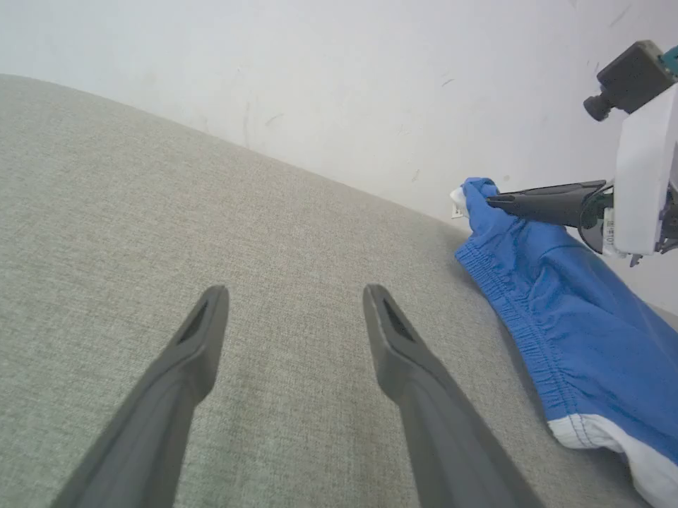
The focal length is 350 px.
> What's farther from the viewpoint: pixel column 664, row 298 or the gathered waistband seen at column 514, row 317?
pixel column 664, row 298
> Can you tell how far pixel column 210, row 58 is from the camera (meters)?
about 0.442 meters
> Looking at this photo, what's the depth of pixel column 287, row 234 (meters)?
about 0.253 meters
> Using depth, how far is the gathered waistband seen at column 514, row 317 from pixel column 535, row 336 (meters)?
about 0.020 meters
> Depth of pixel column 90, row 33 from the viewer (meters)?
about 0.420 meters
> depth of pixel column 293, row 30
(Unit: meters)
about 0.422 meters
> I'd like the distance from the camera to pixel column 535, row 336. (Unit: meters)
about 0.235 meters
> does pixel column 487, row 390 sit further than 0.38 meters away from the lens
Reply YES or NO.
NO
